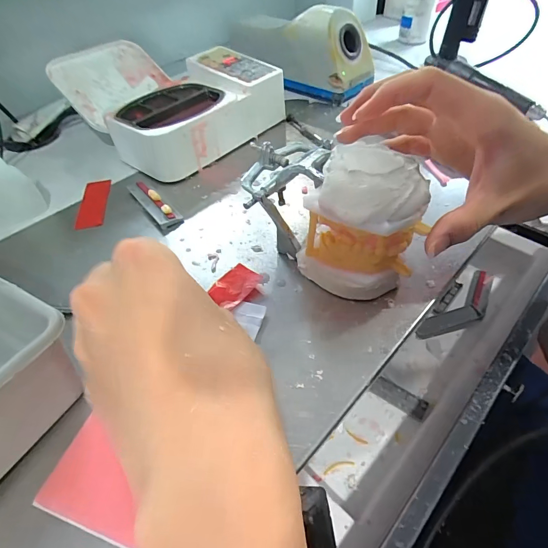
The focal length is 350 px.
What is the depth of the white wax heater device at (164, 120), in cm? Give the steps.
Endpoints: (47, 77), (284, 89)
Actual span ≈ 29.2 cm
Span in pixels = √((284 - 47)² + (89 - 77)²) = 237 px
Distance = focal length × actual span / span in pixels = 350 × 29.2 / 237 = 43.1 cm
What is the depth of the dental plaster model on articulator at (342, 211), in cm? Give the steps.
Endpoints: (242, 186), (429, 186)
Actual span ≈ 13.3 cm
Span in pixels = 429 - 242 = 187 px
Distance = focal length × actual span / span in pixels = 350 × 13.3 / 187 = 24.9 cm
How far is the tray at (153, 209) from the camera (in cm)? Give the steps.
Endpoints: (136, 181), (175, 228)
Actual span ≈ 5.8 cm
Span in pixels = √((175 - 136)² + (228 - 181)²) = 61 px
Distance = focal length × actual span / span in pixels = 350 × 5.8 / 61 = 33.3 cm
